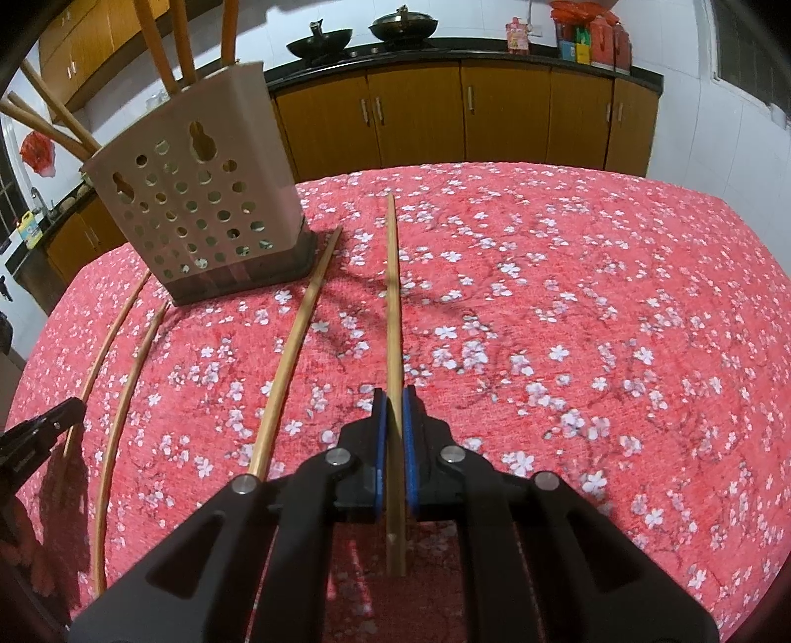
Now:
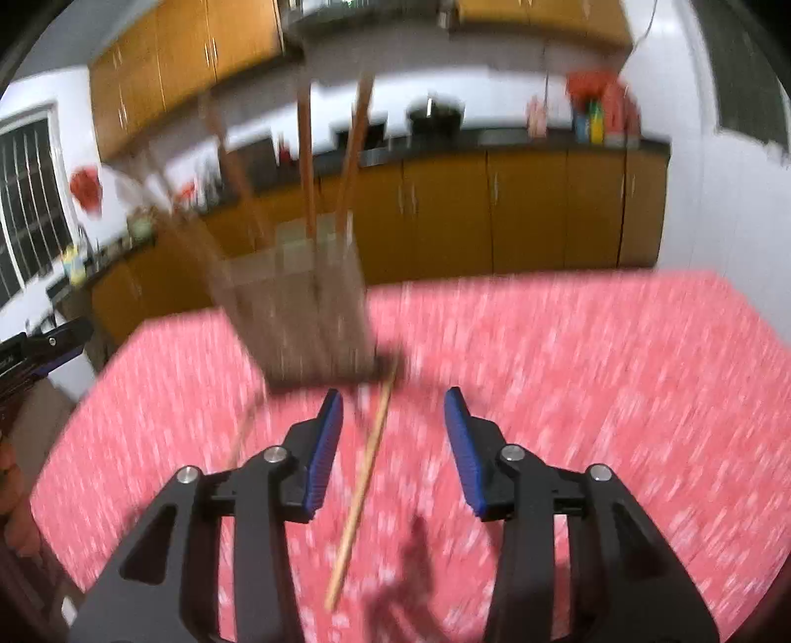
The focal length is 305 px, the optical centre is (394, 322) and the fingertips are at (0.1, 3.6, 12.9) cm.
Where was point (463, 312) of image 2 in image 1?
[426, 195]
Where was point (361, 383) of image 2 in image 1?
[282, 284]
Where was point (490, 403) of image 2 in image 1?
[466, 298]
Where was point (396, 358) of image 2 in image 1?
[330, 249]
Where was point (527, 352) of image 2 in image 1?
[514, 241]
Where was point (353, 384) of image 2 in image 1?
[272, 287]
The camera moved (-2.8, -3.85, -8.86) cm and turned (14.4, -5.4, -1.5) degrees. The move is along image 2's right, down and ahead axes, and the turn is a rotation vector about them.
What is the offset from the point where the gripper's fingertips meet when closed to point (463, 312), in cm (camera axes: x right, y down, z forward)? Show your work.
In image 1: (426, 195)
Lens distortion: too large to triangulate
Estimated depth ≈ 37.6 cm
Right of the camera ≈ 8.7 cm
Down from the camera ≈ -1.3 cm
From the fingertips = (right, down, depth) − fingertips = (8.7, -1.3, 37.6) − (0.1, 3.6, 12.9) = (8.6, -4.9, 24.7) cm
Between the fingers? no
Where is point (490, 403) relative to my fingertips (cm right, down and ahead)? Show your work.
In image 1: (466, 298)
Lens distortion: too large to triangulate
Estimated depth ≈ 25.8 cm
Right of the camera ≈ 8.6 cm
Down from the camera ≈ 7.3 cm
From the fingertips = (right, down, depth) − fingertips = (8.6, 7.3, 25.8) − (0.1, 3.6, 12.9) = (8.5, 3.7, 12.9) cm
Between the fingers? no
